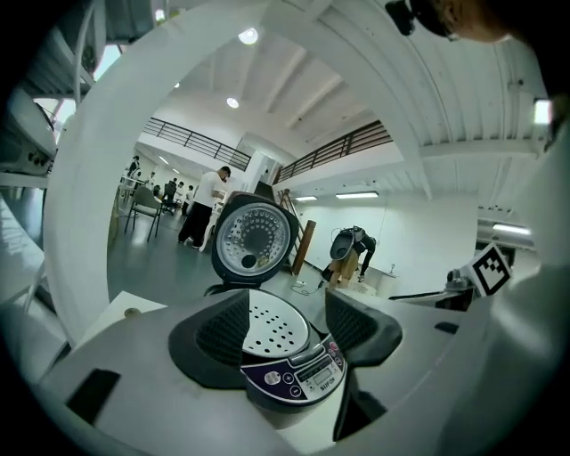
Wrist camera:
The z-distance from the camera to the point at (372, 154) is 2.0 meters.
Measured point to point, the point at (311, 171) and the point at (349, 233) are 2.6 meters apart.
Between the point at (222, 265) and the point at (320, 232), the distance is 4.2 meters.
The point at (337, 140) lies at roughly 3.2 meters from the camera.
